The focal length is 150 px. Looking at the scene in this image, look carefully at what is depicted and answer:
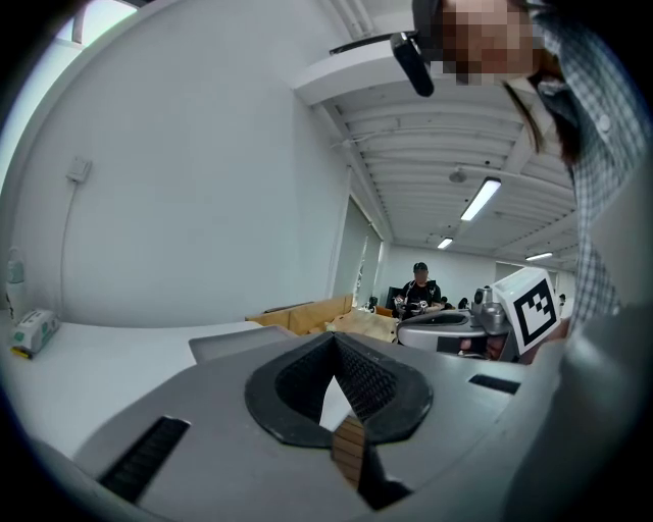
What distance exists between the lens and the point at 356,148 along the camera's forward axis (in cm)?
166.7

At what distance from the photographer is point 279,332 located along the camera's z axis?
63.0 cm

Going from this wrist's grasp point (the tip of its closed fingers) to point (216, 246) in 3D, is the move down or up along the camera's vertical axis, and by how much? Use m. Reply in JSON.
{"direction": "up", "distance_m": 0.118}

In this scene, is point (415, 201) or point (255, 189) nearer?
point (255, 189)

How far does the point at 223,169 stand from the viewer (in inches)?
24.61

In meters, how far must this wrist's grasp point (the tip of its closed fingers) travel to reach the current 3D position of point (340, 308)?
2.081

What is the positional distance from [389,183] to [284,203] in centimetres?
204.7

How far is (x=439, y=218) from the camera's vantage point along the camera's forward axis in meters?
2.988

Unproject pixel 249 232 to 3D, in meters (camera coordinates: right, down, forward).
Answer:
(-0.463, -0.152, 0.834)

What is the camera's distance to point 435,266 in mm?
4377

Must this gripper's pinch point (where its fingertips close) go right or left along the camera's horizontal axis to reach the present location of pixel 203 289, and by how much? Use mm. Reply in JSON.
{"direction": "left", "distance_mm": 629}

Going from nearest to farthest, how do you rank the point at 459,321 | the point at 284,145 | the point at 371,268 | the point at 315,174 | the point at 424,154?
1. the point at 459,321
2. the point at 284,145
3. the point at 315,174
4. the point at 424,154
5. the point at 371,268

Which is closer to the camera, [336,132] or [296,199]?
[296,199]

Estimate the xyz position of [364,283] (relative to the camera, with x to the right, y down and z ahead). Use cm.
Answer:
(94.9, 66.0, 394.8)

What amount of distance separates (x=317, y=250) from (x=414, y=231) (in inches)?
152.42

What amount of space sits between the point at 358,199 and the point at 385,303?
379.0cm

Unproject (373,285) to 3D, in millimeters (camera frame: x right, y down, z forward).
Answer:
(1478, 886, 4863)

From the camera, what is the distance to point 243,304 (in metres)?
0.850

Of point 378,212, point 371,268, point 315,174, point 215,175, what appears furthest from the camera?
point 371,268

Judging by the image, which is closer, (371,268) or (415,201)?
(415,201)

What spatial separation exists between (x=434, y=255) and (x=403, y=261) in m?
1.032

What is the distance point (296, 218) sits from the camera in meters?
1.169

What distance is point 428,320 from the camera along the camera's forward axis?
0.178m

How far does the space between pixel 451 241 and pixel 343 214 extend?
3130 mm

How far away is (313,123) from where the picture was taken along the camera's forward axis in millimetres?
1110

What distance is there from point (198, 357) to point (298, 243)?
1015mm

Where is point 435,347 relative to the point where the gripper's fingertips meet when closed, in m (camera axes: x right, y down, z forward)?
(0.113, 0.048, 0.031)
